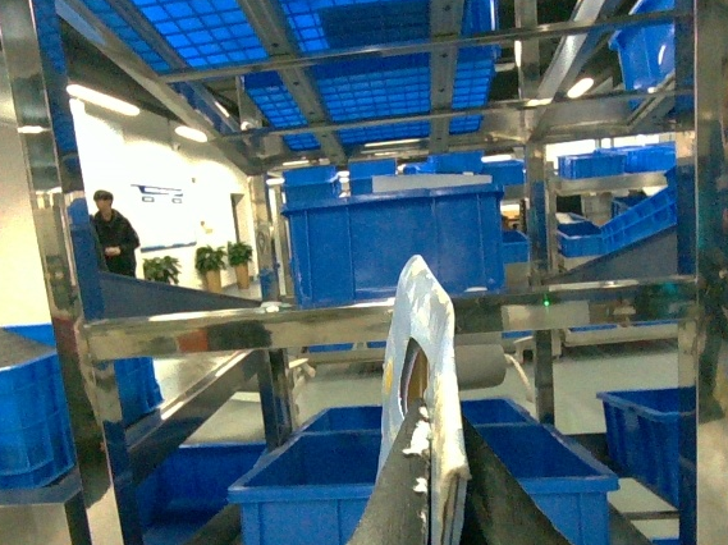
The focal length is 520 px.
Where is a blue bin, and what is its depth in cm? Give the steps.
Position in the image: (352, 243)
Endpoints: (293, 254), (500, 236)
Size in the image = sqrt((500 - 293)^2 + (254 - 236)^2) = 208 px
True size ≈ 32.3 cm
Depth = focal length * true size / size in the image = 520 * 32.3 / 208 = 80.8 cm
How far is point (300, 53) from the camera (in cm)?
75.9
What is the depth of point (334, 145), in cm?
108.4
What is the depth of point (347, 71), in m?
0.85
